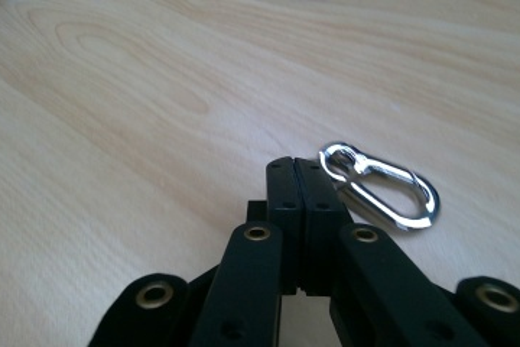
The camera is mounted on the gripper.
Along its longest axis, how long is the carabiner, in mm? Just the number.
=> 50
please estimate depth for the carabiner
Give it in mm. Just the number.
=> 131
